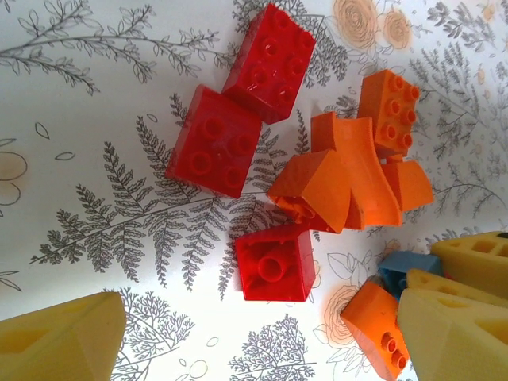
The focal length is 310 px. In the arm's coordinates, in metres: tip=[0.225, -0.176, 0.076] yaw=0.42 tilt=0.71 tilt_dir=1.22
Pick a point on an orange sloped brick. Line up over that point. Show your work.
Orange sloped brick: at (311, 190)
Where the gripper would land: (193, 267)
Error right in the image ≈ 0.046 m
Error up in the image ≈ 0.035 m
Image right, in the arm's axes = (cos(yaw), sin(yaw)) = (cos(0.42), sin(0.42)) = (0.913, 0.408)
Image up, in the arm's axes = (-sin(yaw), cos(yaw)) = (-0.408, 0.913)
Move = error right · image right + error up · image up = 0.046 · (0.913, 0.408) + 0.035 · (-0.408, 0.913) = (0.028, 0.051) m
New position = tip + move = (0.225, -0.176) + (0.028, 0.051) = (0.253, -0.125) m
Length of the move = √(0.028² + 0.051²) = 0.058 m
Lined up before the move (within 0.02 m)? 0.058 ≥ 0.02, so no
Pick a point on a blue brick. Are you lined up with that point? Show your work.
Blue brick: at (394, 269)
Where the gripper would land: (193, 267)
Error right in the image ≈ 0.129 m
Error up in the image ≈ -0.015 m
Image right, in the arm's axes = (cos(yaw), sin(yaw)) = (cos(0.42), sin(0.42)) = (0.913, 0.408)
Image up, in the arm's axes = (-sin(yaw), cos(yaw)) = (-0.408, 0.913)
Move = error right · image right + error up · image up = 0.129 · (0.913, 0.408) + (-0.015) · (-0.408, 0.913) = (0.124, 0.039) m
New position = tip + move = (0.225, -0.176) + (0.124, 0.039) = (0.349, -0.137) m
Length of the move = √(0.124² + 0.039²) = 0.130 m
Lined up (within 0.02 m)? 0.130 ≥ 0.02, so no
